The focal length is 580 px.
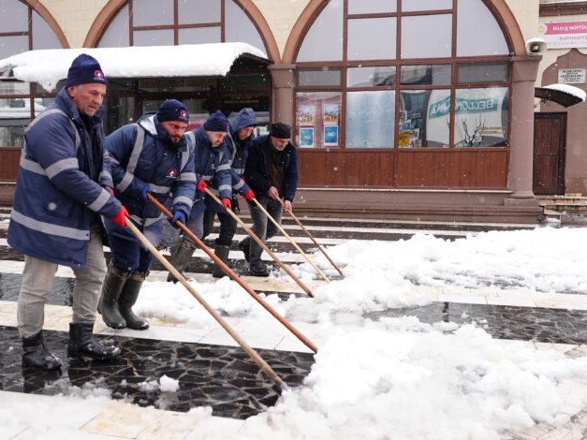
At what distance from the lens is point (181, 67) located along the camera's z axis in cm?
1208

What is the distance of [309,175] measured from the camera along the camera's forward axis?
1404cm

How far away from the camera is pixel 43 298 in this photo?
360 centimetres

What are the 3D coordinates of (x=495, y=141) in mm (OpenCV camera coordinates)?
(4542, -1756, 13173)

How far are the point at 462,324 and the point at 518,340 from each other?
1.58 feet

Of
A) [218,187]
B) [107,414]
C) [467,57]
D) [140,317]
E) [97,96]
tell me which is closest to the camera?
[107,414]

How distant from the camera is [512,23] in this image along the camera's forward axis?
1268cm

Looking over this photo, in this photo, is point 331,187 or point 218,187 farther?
point 331,187

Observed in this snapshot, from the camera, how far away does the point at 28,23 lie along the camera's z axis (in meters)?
15.2

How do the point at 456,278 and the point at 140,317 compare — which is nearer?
the point at 140,317

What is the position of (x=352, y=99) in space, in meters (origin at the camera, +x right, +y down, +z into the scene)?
(1.38, -2.83, 13.72)

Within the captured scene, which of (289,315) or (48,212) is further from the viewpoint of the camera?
(289,315)

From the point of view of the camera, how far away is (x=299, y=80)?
1392 centimetres

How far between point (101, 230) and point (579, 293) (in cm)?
471

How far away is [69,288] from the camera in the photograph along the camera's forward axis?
5.79 meters

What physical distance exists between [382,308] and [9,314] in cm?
318

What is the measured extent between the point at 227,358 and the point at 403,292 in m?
2.24

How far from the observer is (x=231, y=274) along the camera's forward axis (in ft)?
13.0

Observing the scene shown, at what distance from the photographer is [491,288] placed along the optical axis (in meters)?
6.09

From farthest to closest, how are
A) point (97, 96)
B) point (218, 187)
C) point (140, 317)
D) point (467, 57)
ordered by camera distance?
1. point (467, 57)
2. point (218, 187)
3. point (140, 317)
4. point (97, 96)

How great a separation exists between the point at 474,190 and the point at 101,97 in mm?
10924

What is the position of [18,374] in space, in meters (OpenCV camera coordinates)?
(-1.68, 0.95, 3.54)

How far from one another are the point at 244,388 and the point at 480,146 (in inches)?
437
